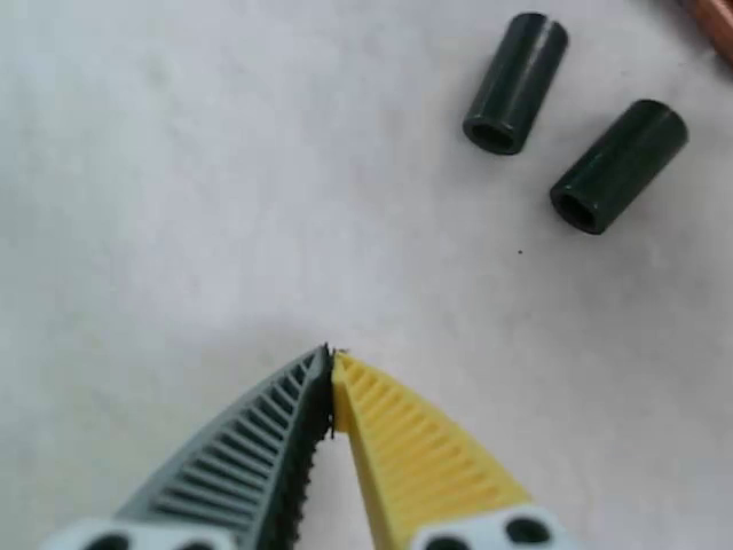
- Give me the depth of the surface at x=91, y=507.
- approx. 15.4 centimetres
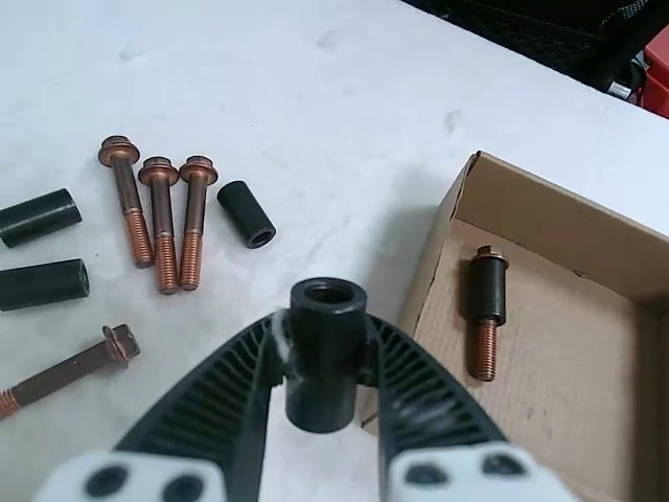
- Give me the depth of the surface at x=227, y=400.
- approx. 9.6 centimetres
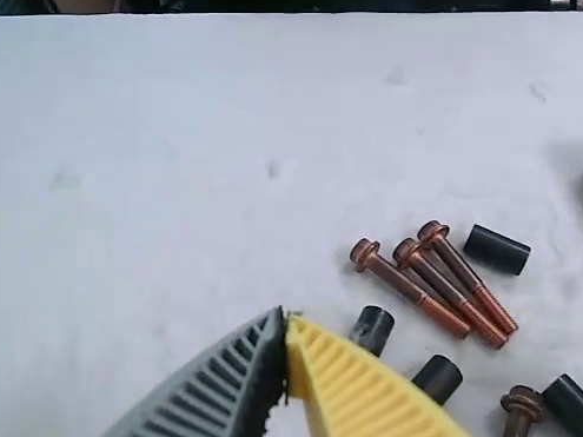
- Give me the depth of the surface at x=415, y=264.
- approx. 32.4 centimetres
